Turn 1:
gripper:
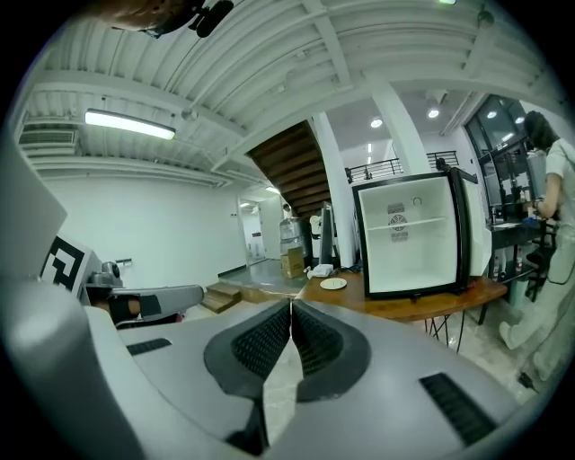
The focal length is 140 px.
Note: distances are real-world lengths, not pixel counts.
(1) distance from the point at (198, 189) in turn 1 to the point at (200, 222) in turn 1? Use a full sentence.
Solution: Measured in 3D, the distance from the point at (198, 189) in turn 1 to the point at (200, 222) in turn 1 is 1.03 metres.
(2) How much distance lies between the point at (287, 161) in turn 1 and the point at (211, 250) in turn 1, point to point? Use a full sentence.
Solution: The distance from the point at (287, 161) in turn 1 to the point at (211, 250) in turn 1 is 3.40 metres.
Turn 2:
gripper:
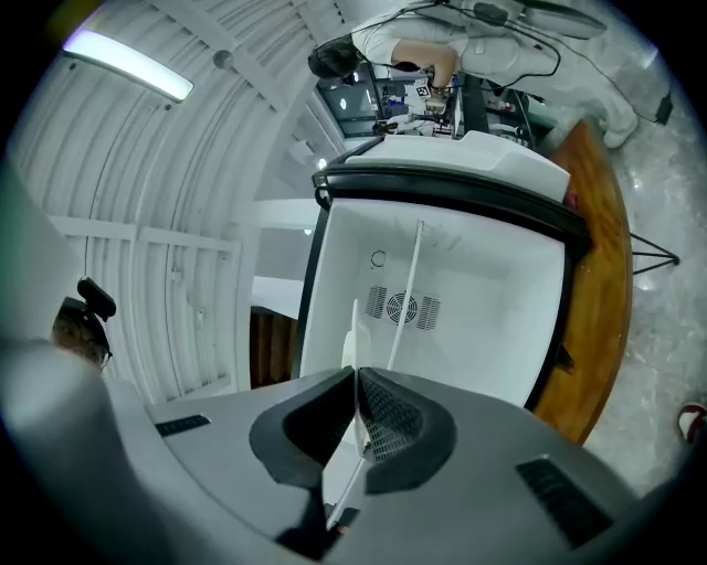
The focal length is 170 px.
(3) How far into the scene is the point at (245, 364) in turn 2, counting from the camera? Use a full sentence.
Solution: The point at (245, 364) in turn 2 lies at roughly 2.25 metres from the camera.
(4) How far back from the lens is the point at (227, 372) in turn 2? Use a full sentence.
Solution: The camera depth at the point at (227, 372) in turn 2 is 2.10 metres.
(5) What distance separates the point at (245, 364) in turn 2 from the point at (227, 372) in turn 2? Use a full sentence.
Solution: A string stretched from the point at (245, 364) in turn 2 to the point at (227, 372) in turn 2 would measure 0.33 metres.
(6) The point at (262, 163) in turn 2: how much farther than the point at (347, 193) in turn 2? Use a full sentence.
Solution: Compared with the point at (347, 193) in turn 2, the point at (262, 163) in turn 2 is farther from the lens by 1.49 metres.
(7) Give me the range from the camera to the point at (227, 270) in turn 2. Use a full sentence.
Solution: Along the camera's viewing axis, the point at (227, 270) in turn 2 is 1.96 metres out.
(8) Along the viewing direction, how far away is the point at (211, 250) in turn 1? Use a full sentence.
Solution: The z-distance from the camera to the point at (211, 250) in turn 1 is 3.89 metres.
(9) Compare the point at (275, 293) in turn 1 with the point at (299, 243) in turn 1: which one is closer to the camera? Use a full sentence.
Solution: Of the point at (275, 293) in turn 1 and the point at (299, 243) in turn 1, the lower depth value goes to the point at (275, 293) in turn 1.
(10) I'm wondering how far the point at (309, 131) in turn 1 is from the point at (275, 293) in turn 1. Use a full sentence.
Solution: The estimated distance from the point at (309, 131) in turn 1 to the point at (275, 293) in turn 1 is 3.31 metres.
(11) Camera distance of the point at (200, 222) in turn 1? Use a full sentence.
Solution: The camera sees the point at (200, 222) in turn 1 at a depth of 3.67 metres.
